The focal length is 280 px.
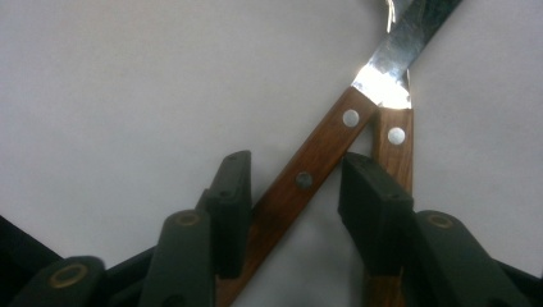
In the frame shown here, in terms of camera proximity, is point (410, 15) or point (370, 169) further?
point (410, 15)

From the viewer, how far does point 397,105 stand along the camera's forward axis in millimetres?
102

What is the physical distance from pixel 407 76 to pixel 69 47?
0.143 metres

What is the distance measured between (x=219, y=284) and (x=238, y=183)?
40 millimetres

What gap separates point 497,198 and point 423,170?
0.029m

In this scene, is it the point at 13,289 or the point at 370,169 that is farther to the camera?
the point at 13,289

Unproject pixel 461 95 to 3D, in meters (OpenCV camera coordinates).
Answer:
(0.074, -0.023, 0.108)

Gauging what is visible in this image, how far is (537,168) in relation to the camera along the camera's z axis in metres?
0.105

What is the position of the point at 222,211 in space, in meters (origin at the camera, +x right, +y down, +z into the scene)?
(-0.012, 0.014, 0.068)

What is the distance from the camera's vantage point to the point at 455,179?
0.351 feet

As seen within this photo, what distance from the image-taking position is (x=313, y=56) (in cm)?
11.4

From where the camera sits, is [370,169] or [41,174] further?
[41,174]

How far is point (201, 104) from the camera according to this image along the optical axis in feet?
0.385

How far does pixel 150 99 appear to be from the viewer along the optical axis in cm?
11.9

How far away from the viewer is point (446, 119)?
0.108 m

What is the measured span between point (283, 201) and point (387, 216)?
44mm

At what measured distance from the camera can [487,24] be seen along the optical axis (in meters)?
0.108

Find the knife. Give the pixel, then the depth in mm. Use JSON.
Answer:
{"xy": [314, 166], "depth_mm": 100}
